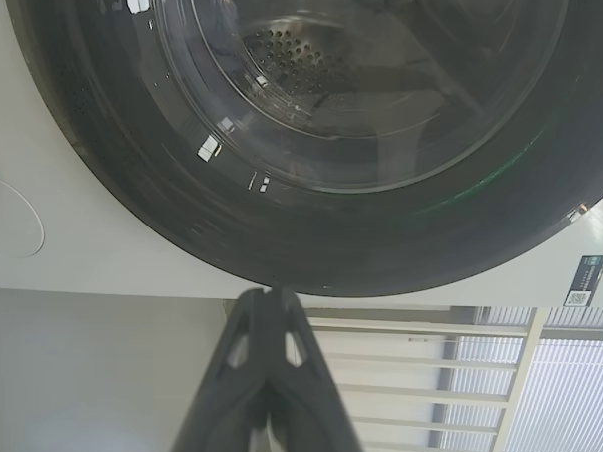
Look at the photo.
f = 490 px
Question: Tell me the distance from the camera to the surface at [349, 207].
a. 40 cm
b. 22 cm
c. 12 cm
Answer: a

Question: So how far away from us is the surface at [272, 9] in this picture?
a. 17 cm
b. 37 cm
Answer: b

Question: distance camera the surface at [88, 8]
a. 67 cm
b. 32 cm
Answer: b

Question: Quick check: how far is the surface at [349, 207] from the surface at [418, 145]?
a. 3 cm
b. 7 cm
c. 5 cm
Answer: b

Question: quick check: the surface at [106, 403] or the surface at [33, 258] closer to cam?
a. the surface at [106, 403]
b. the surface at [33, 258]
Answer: b

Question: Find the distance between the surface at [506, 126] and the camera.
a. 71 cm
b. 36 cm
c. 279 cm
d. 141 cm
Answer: b

